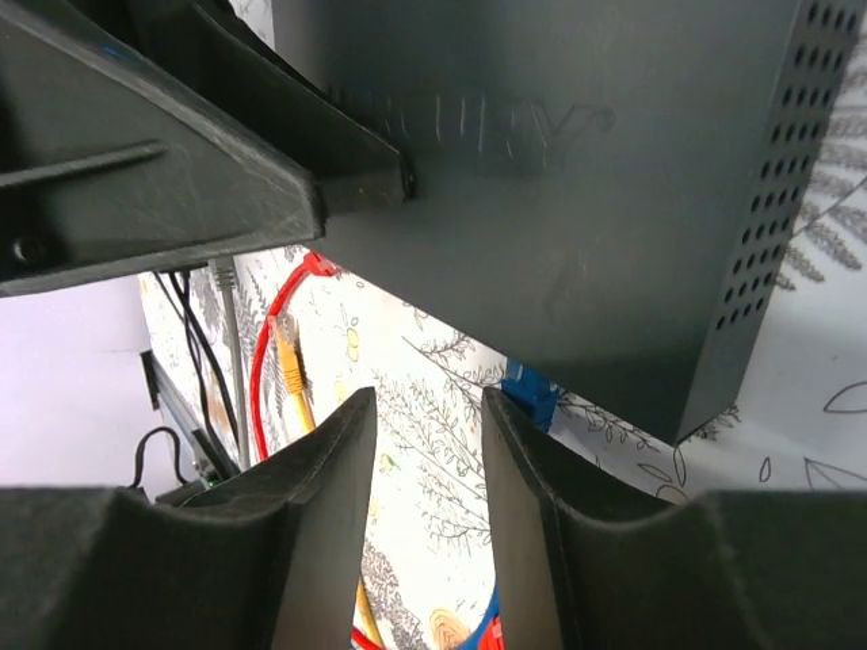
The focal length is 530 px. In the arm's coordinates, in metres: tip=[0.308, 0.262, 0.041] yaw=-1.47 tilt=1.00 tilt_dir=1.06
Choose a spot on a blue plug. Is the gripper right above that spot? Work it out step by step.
Blue plug: at (529, 400)
Going straight down, the gripper lands at: (500, 373)
Offset right in the image ~ 0.025 m
Offset up in the image ~ 0.006 m (measured parallel to the ground, though from here the point appears below the landing spot)
Image right, in the arm's axes = (cos(yaw), sin(yaw)) = (cos(-1.47), sin(-1.47)) = (0.101, -0.995)
Image up, in the arm's axes = (-sin(yaw), cos(yaw)) = (0.995, 0.101)
Move = offset right * image right + offset up * image up = 0.025 * (0.101, -0.995) + 0.006 * (0.995, 0.101) = (0.008, -0.024) m
Target = tip + move = (0.308, 0.262) + (0.008, -0.024) = (0.316, 0.238) m
Distance to move = sqrt(0.008**2 + (-0.024)**2) = 0.025 m
Lined up (within 0.02 m)? 0.025 >= 0.02, so no
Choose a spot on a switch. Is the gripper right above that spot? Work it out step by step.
Switch: at (569, 203)
Going straight down, the gripper lands at: (500, 373)
Offset right in the image ~ 0.041 m
Offset up in the image ~ 0.058 m
Image right, in the arm's axes = (cos(yaw), sin(yaw)) = (cos(-1.47), sin(-1.47)) = (0.101, -0.995)
Image up, in the arm's axes = (-sin(yaw), cos(yaw)) = (0.995, 0.101)
Move = offset right * image right + offset up * image up = 0.041 * (0.101, -0.995) + 0.058 * (0.995, 0.101) = (0.062, -0.035) m
Target = tip + move = (0.308, 0.262) + (0.062, -0.035) = (0.370, 0.227) m
Distance to move = sqrt(0.062**2 + (-0.035)**2) = 0.071 m
Lined up (within 0.02 m)? 0.071 >= 0.02, so no
